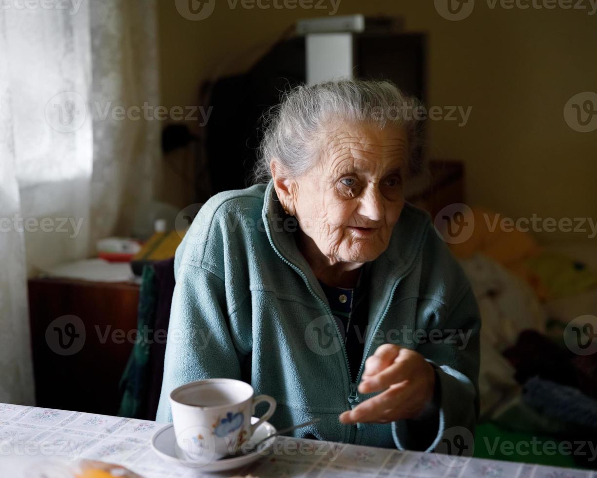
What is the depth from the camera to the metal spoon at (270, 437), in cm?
81.6
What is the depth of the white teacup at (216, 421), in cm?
77.5
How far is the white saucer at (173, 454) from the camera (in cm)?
80.9
